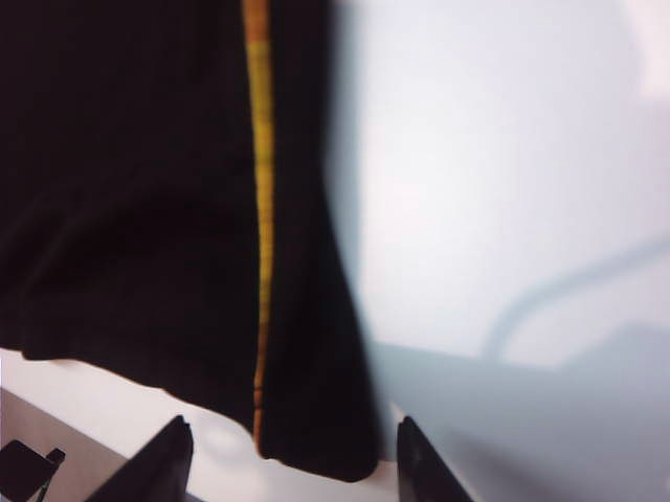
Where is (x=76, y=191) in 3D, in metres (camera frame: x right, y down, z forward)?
(-0.102, -0.022, 0.185)

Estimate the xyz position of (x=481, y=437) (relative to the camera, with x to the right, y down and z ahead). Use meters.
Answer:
(0.037, 0.049, 0.125)

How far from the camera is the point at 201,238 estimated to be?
16.0 centimetres

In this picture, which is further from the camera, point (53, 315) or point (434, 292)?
point (53, 315)

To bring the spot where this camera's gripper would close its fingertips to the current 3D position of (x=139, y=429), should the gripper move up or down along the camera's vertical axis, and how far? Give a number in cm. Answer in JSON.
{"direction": "down", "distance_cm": 4.1}

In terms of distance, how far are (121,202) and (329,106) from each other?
86 millimetres

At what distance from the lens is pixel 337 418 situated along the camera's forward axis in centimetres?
14.2

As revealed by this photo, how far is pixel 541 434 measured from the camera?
0.383ft

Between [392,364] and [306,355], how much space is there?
26 mm

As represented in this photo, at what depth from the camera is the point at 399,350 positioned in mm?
134

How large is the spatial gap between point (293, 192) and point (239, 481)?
11.4 cm

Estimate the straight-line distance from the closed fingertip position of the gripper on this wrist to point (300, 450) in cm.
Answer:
5.5

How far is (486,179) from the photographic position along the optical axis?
113 mm

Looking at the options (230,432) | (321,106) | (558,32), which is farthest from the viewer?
(230,432)

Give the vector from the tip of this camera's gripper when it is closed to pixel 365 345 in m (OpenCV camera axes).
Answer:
(0.016, -0.009, 0.043)

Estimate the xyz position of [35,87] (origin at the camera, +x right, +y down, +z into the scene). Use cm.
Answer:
(-11.9, -6.3, 18.6)

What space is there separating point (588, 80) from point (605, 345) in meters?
0.058

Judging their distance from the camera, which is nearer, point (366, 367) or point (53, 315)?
point (366, 367)

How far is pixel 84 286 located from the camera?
0.637 feet

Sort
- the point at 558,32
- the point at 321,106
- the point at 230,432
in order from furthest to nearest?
the point at 230,432
the point at 321,106
the point at 558,32

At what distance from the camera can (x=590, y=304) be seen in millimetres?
107

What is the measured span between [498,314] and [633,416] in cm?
3.5

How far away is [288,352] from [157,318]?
0.200 feet

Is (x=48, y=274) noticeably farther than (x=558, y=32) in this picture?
Yes

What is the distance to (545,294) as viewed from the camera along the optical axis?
11.1 cm

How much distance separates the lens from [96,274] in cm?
18.9

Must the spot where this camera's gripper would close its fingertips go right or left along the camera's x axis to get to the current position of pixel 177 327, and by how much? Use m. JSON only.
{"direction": "left", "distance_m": 0.050}
